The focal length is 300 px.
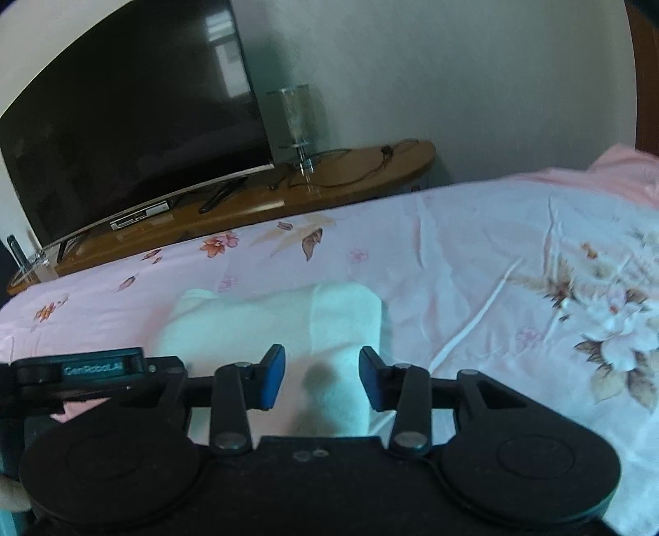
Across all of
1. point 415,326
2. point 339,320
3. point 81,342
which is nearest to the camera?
point 339,320

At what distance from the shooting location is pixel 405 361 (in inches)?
8.71

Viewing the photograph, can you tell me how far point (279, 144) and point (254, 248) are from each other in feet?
2.138

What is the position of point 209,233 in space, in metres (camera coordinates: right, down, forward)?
(-0.307, -0.126, 0.798)

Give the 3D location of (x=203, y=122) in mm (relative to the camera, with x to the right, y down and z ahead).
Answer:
(-341, -454, 757)

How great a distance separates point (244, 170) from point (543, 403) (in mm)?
889

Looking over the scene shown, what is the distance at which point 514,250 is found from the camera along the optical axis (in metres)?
0.290

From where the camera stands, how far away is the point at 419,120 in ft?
3.105

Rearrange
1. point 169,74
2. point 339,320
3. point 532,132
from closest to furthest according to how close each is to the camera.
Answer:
1. point 339,320
2. point 169,74
3. point 532,132

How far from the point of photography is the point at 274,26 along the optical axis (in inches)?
30.10

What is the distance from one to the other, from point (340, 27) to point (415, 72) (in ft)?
0.981

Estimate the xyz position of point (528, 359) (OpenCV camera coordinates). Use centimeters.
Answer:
(15.8, 6.1, 19.0)

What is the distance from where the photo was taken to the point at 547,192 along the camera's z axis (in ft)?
1.209

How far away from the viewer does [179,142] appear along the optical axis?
790 mm

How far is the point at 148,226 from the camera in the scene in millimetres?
918

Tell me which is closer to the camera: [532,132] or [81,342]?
[81,342]

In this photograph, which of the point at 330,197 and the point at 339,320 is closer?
the point at 339,320

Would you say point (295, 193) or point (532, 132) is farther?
point (532, 132)

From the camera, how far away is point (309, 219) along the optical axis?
0.436 meters

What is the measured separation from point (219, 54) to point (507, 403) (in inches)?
36.08

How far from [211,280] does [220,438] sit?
336mm

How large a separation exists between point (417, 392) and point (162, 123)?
3.196 ft

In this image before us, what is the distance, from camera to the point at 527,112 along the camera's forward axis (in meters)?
0.868
